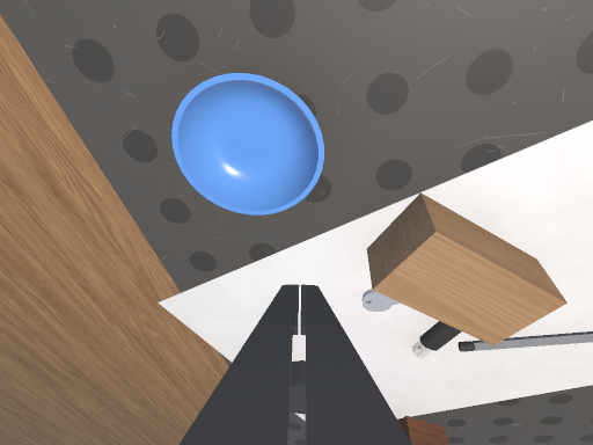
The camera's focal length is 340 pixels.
Quick one: is the key at 376,301 leftward of the tool tip?
(A) Yes
(B) No
(B)
gripper-frame offset to the bowl at 248,144?
(A) left: 3 cm, down: 5 cm, forward: 6 cm
(B) right: 3 cm, down: 5 cm, forward: 6 cm
(C) left: 3 cm, up: 5 cm, forward: 6 cm
(D) right: 3 cm, up: 5 cm, forward: 6 cm
(C)
whats the distance to the plug at 434,338 from the gripper fingers
(A) 18 cm
(B) 10 cm
(A)
how far left right up down to get on the pencil at 528,341
(A) right: 19 cm, down: 12 cm
(B) right: 19 cm, up: 12 cm
(C) left: 19 cm, down: 12 cm
(D) left: 19 cm, up: 12 cm
(A)
displacement to the surface at 159,19, fingertip origin, gripper axes
(A) right: 7 cm, down: 11 cm, forward: 6 cm
(B) right: 7 cm, up: 11 cm, forward: 6 cm
(C) left: 7 cm, up: 11 cm, forward: 6 cm
(D) left: 7 cm, down: 11 cm, forward: 6 cm
(C)
